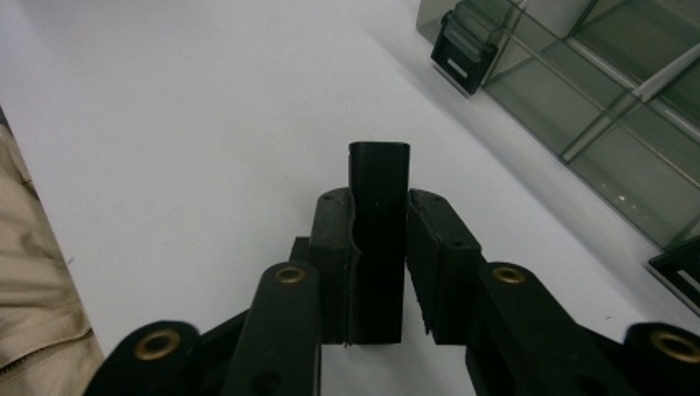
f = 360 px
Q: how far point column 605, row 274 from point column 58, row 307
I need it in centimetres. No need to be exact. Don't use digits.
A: Twenty-six centimetres.
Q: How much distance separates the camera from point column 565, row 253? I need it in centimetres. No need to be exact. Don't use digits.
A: Thirteen centimetres.
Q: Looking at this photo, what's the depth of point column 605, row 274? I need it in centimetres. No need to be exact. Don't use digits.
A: Thirteen centimetres.
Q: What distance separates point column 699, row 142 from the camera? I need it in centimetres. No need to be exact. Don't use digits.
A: Ten centimetres.
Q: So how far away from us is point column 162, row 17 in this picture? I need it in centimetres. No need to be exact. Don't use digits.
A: Eighteen centimetres.
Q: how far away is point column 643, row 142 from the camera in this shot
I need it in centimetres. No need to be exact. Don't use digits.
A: Eleven centimetres.
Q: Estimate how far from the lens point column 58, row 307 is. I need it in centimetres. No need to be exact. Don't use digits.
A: Twenty centimetres.
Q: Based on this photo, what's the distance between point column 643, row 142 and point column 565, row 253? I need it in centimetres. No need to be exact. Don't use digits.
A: Four centimetres.
